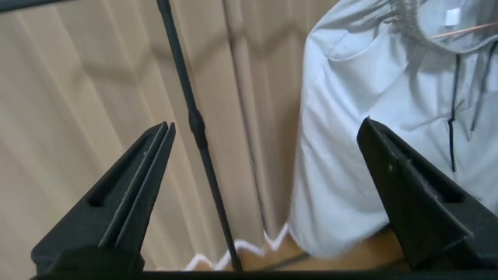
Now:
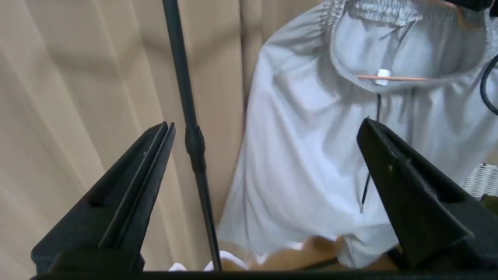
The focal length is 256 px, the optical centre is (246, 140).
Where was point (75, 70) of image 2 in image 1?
[102, 79]
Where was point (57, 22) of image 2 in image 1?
[88, 44]
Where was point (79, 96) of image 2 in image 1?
[106, 100]
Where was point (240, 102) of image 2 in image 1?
[235, 96]
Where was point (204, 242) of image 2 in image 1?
[219, 232]
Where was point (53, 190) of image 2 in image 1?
[87, 184]
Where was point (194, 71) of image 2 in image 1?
[195, 74]
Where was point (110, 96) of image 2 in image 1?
[130, 99]
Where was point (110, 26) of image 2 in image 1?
[126, 43]
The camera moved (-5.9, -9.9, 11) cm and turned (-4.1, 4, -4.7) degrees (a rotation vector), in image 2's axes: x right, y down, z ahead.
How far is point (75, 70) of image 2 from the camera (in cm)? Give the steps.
In image 1: (102, 79)
Lens distortion: small
Without the rotation = (102, 79) rotated by (4.1, -4, 4.7) degrees = (81, 43)
Shift in y = 43 - 70 = -27 px
Pixels from centre = 43 - 140 = -97 px
Depth = (focal length * move down - pixels from centre * move ahead) / shift = (256 * (-9.9) - (-97) * 11) / (-27) = (-2534.4 - (-1067)) / (-27) = -1467.4 / (-27) = 54.3 cm
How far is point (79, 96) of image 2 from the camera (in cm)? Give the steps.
In image 1: (106, 100)
Lens distortion: small
Without the rotation = (106, 100) rotated by (4.1, -4, 4.7) degrees = (84, 66)
Shift in y = 66 - 96 = -30 px
Pixels from centre = 66 - 140 = -74 px
Depth = (focal length * move down - pixels from centre * move ahead) / shift = (256 * (-9.9) - (-74) * 11) / (-30) = (-2534.4 - (-814)) / (-30) = -1720.4 / (-30) = 57.3 cm
